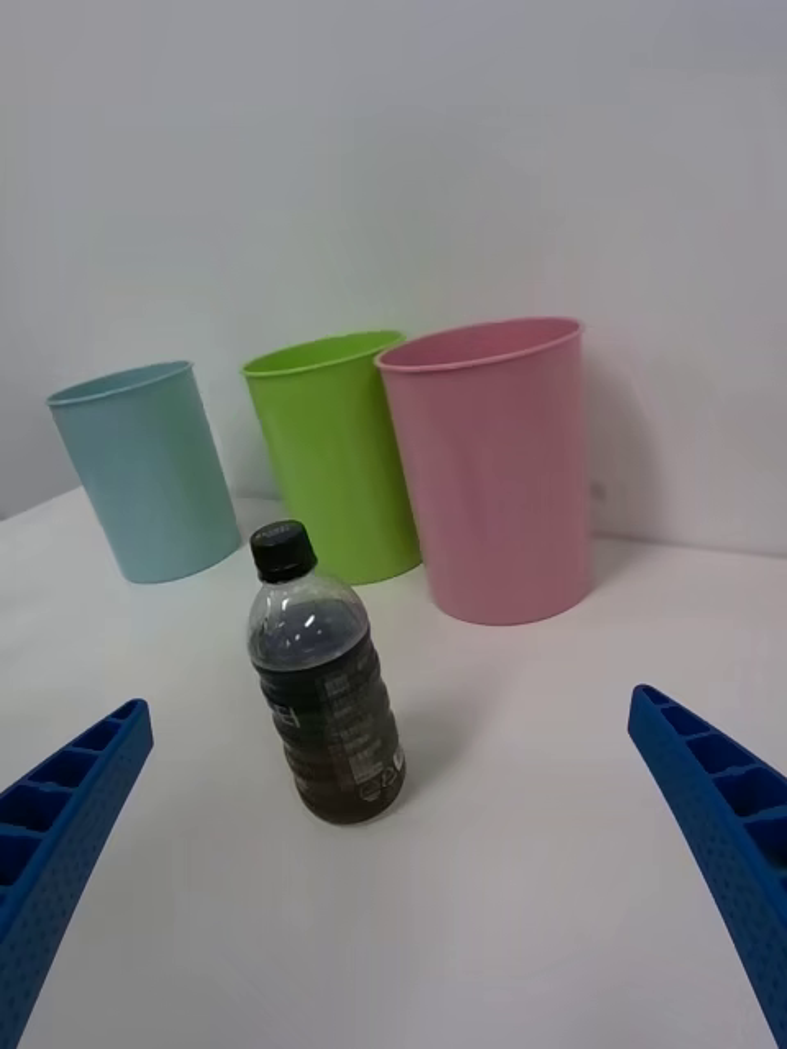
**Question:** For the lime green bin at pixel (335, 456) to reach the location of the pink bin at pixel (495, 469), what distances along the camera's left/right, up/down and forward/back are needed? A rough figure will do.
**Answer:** 0.13 meters right; 0.02 meters down; 0.11 meters back.

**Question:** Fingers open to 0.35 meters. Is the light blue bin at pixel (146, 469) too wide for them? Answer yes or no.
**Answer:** No.

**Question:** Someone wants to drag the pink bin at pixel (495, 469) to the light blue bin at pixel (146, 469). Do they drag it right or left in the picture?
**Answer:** Left.

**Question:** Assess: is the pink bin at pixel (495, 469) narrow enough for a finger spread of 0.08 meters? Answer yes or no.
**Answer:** No.

